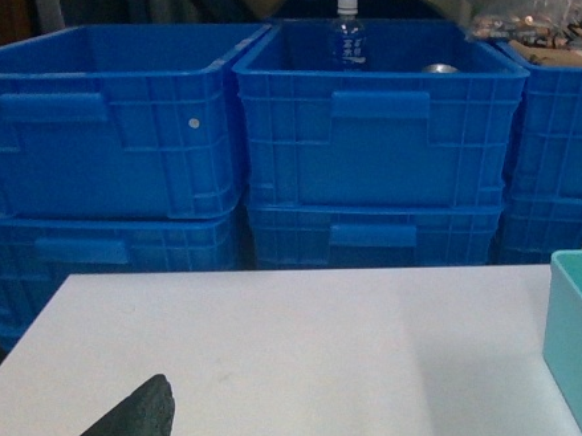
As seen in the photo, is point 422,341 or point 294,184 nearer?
point 422,341

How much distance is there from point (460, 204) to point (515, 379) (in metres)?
0.246

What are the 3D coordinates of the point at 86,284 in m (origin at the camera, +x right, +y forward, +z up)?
(-0.218, 0.598, -0.073)

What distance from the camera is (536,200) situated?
25.05 inches

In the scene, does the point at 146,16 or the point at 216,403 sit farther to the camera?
the point at 146,16

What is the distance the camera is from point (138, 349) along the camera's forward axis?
0.497 metres

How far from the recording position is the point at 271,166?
618 millimetres

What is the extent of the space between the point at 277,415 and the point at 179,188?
0.279 meters

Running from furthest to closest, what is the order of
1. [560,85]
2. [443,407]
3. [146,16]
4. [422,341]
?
1. [146,16]
2. [560,85]
3. [422,341]
4. [443,407]

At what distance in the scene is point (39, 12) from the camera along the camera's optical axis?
0.882 meters

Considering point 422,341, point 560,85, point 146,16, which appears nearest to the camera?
point 422,341

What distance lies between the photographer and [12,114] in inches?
22.20

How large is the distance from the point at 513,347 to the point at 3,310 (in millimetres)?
599

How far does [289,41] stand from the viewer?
93.3cm

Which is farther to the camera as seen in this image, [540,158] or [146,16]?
[146,16]

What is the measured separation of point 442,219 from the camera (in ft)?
2.037

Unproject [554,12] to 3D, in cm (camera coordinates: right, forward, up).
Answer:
(37.8, 75.5, 29.6)

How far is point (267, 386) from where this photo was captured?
17.30 inches

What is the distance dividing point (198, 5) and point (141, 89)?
0.907 m

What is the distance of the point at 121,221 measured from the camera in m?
0.610

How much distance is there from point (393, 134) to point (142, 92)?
0.257m

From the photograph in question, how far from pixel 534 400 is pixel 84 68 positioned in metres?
0.814

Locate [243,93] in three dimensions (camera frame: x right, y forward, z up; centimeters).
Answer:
(-4.8, 58.4, 13.0)
